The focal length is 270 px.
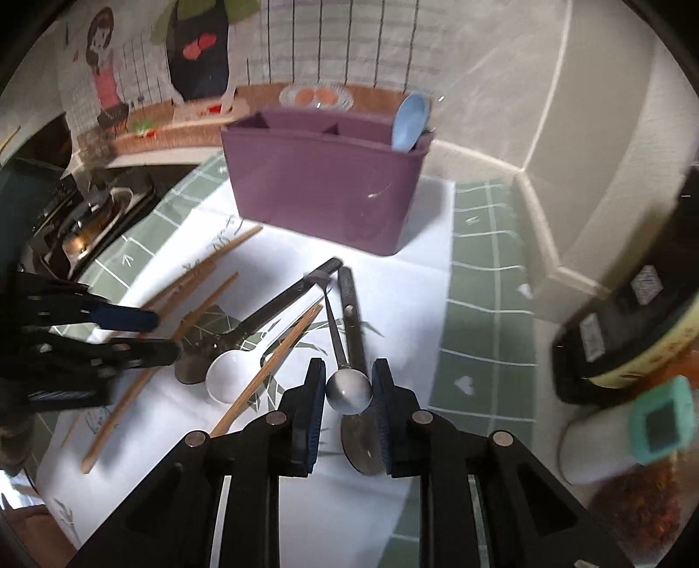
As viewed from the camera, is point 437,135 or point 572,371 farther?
point 437,135

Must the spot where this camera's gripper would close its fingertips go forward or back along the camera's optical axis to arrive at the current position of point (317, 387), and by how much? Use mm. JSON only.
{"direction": "back", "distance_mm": 35}

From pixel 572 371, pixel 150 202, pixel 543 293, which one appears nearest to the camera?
pixel 572 371

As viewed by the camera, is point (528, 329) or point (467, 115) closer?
point (528, 329)

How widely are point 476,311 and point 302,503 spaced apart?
0.197 metres

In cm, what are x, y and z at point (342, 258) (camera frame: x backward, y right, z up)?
(-24.2, -0.5, 3.4)

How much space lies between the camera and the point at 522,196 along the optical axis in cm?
26.4

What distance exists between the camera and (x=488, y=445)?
61 millimetres

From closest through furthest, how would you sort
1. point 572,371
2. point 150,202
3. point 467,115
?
point 572,371
point 467,115
point 150,202

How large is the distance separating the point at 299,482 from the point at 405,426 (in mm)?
104

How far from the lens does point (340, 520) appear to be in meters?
0.119

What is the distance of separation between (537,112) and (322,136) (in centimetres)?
28.9

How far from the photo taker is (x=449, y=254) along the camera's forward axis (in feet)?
0.827

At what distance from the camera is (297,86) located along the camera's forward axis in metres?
0.297

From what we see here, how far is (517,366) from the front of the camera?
0.175 metres

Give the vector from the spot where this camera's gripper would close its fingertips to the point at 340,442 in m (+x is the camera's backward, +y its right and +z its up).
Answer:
(-0.020, -0.006, -0.054)

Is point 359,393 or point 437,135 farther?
point 437,135

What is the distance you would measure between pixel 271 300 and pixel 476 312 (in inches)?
6.72

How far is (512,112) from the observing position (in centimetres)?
23.5

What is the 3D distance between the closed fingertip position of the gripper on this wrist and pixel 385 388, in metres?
0.039

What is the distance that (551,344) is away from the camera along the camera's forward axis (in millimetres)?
197

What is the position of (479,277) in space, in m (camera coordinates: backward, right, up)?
(-0.232, 0.123, 0.018)

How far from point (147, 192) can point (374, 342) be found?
1.253ft

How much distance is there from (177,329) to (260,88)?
0.369 metres

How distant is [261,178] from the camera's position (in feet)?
0.717

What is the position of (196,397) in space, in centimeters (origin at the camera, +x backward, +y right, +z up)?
(-15.7, -10.6, -7.1)

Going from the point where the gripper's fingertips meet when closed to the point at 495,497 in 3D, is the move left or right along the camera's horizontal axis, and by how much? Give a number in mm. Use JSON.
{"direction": "right", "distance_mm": 35}
